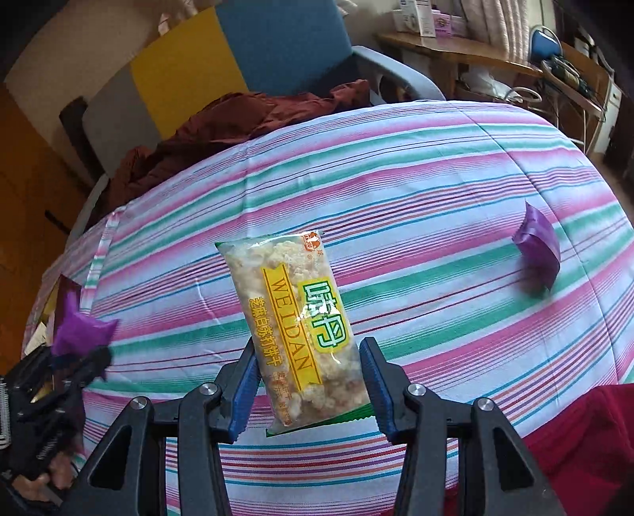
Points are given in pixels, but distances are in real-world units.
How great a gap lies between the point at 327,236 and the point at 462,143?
0.212 metres

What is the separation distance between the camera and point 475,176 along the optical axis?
0.647ft

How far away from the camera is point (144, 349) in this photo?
0.681 ft

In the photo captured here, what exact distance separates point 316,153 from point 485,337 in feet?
0.856

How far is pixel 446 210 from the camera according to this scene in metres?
0.189

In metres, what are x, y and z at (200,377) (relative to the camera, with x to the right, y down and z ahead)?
(-0.093, 0.084, 0.179)

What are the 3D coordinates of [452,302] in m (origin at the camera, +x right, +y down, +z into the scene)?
(0.102, 0.018, 0.155)

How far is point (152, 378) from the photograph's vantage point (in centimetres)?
18.9

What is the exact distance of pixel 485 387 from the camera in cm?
12.1

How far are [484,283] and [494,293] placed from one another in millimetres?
11

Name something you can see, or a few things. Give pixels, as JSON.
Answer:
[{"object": "clear cracker packet", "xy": [301, 329]}]

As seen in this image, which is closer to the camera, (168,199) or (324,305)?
(324,305)

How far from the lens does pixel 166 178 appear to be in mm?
426

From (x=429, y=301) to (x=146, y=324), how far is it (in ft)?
0.909

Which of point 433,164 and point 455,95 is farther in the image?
point 455,95

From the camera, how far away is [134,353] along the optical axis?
0.684 ft

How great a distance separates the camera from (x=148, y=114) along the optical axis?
60.6 cm

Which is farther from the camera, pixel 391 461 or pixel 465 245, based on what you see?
pixel 465 245
